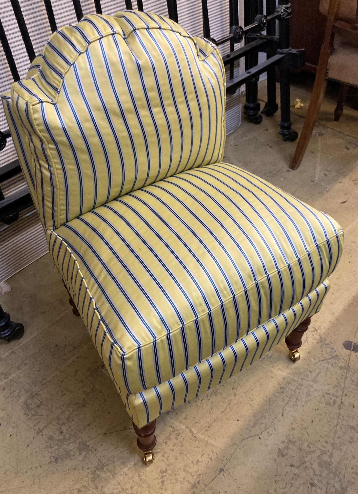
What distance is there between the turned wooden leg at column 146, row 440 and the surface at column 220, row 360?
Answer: 0.25m.
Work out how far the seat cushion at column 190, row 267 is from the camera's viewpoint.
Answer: 1.41m.
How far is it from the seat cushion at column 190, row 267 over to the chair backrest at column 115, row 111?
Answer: 0.39m.
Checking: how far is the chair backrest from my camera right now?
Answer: 1.48m.
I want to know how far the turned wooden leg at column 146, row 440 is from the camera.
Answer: 1.52m.
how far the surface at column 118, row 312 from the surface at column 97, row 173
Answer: 0.34m.
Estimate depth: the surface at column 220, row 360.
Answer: 1.48m.
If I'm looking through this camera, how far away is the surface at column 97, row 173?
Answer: 1.51m.
